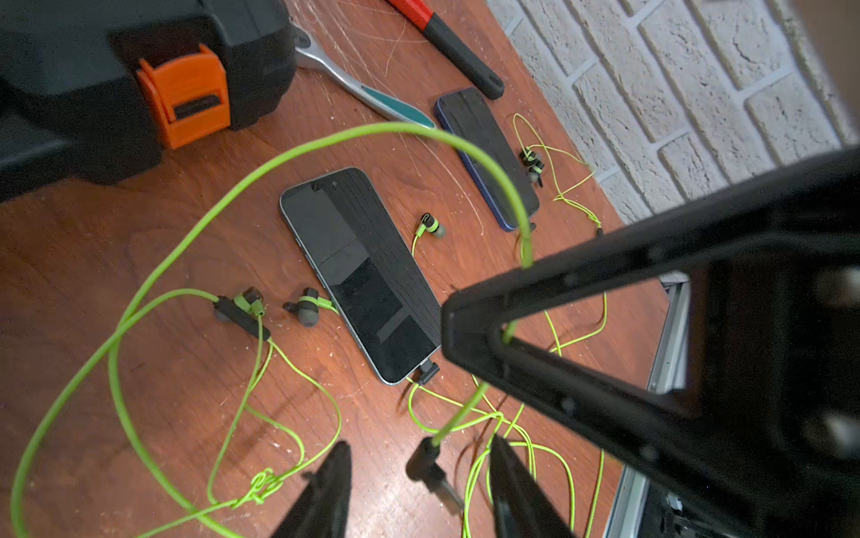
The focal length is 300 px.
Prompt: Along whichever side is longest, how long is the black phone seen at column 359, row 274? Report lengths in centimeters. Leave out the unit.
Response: 15.9

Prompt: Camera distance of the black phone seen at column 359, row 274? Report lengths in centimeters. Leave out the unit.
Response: 21.5

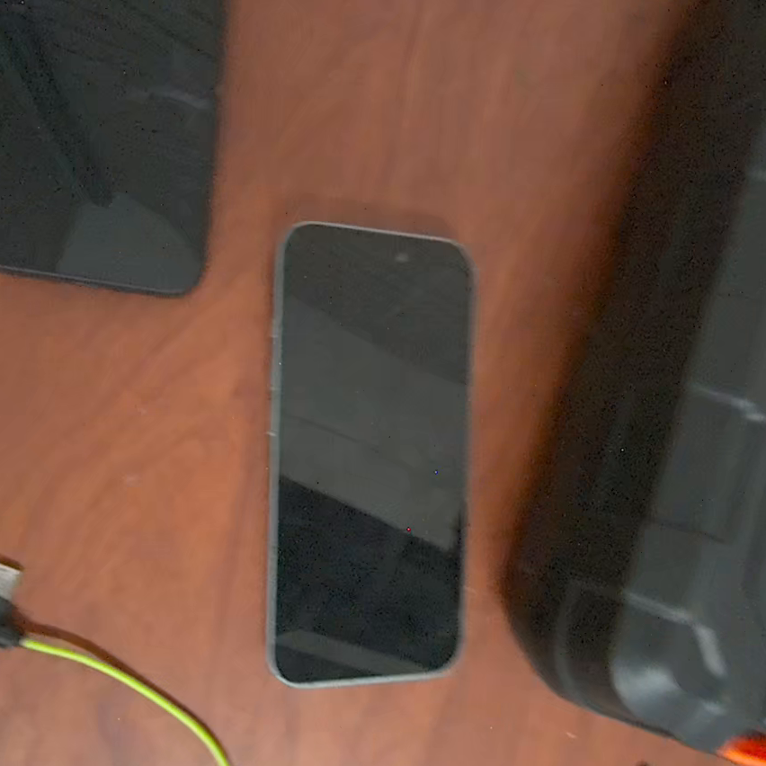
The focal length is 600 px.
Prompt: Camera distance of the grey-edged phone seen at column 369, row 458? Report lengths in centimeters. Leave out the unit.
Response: 21.9

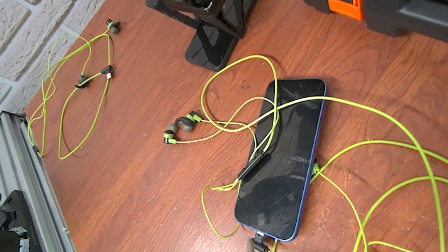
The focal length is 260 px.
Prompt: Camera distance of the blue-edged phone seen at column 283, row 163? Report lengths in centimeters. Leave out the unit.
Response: 24.5

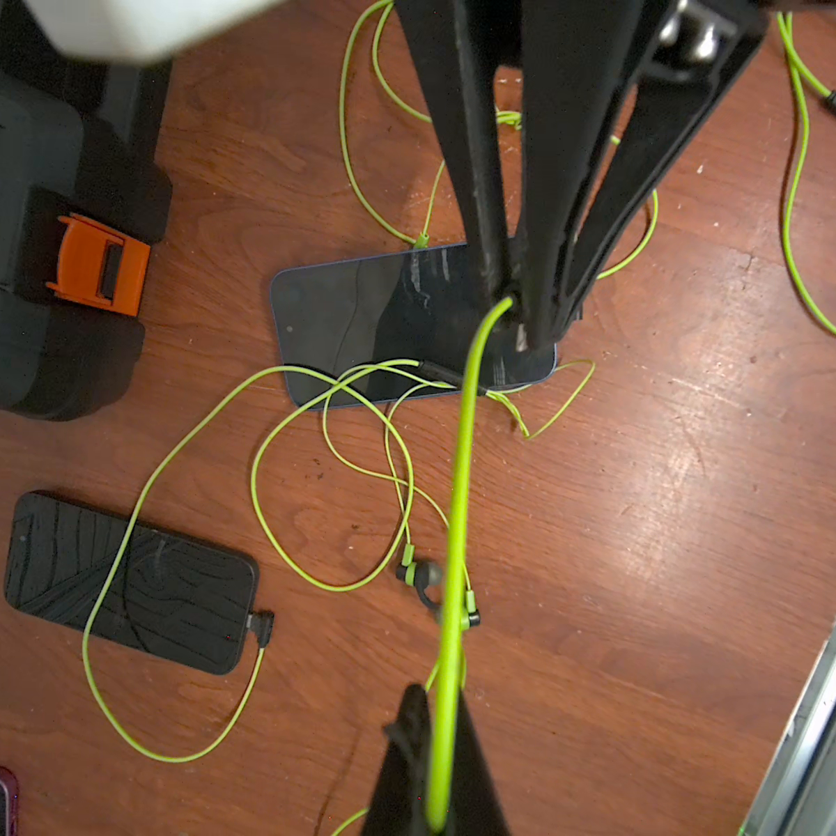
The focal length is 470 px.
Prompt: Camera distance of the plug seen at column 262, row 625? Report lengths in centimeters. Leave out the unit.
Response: 27.9

